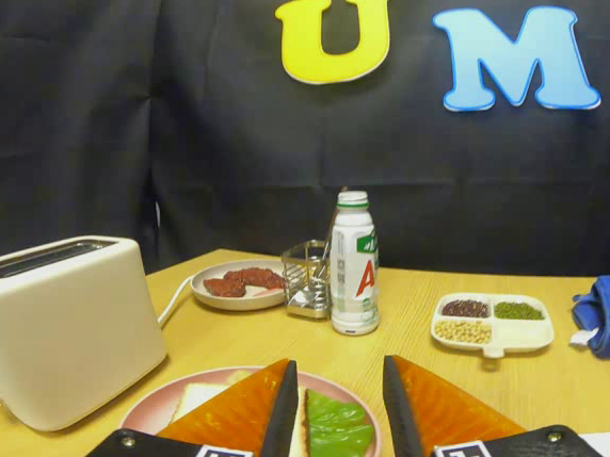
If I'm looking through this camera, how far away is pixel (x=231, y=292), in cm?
Close to 51.5cm.
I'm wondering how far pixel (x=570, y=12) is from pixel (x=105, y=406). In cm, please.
Best guess: 110.9cm.
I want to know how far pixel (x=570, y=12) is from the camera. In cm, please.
It's roughly 42.8cm from the lens.
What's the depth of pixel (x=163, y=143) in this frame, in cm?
Maybe 91.5cm.
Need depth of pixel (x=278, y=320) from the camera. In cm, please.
It's 46.1cm away.
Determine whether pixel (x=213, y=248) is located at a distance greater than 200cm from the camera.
no
